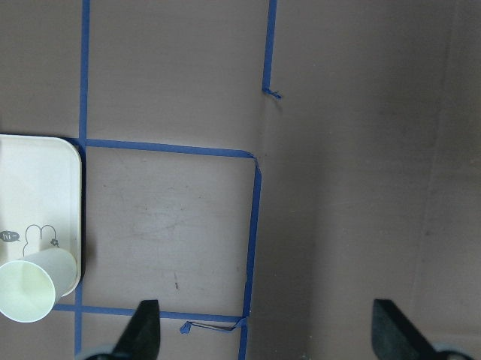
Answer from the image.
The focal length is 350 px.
TCP to the cream plastic tray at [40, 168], side/vertical/depth components?
28.9 centimeters left; 3.9 centimeters up; 31.8 centimeters forward.
Give the horizontal offset in the image from the fingertips to the white cup.
29.9 centimeters left.
What's the z-distance of the white cup from the camera?
47.9 centimeters.
